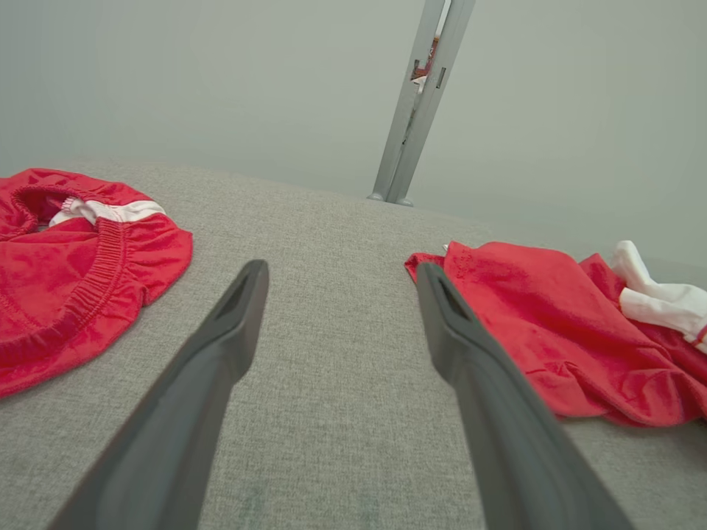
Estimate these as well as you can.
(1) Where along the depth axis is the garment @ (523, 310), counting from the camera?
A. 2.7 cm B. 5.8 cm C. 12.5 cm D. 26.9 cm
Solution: D.
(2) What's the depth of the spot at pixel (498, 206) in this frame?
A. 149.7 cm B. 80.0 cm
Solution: B.
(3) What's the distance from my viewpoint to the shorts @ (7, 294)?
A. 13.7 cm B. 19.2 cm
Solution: B.
